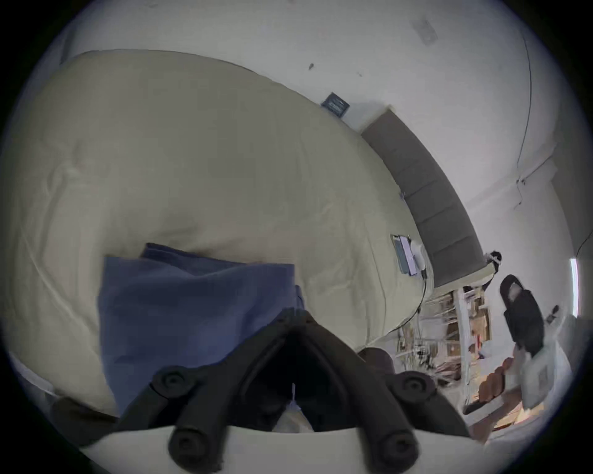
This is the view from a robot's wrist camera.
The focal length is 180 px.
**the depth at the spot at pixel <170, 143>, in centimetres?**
approx. 20.3 centimetres

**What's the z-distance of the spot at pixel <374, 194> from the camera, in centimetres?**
approx. 59.6 centimetres

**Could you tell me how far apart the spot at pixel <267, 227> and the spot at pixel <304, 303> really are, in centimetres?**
approx. 12.6 centimetres

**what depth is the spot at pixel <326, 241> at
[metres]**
approx. 0.328 metres

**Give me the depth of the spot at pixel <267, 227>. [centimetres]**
approx. 25.8 centimetres

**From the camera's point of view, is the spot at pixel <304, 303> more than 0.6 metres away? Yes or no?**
no

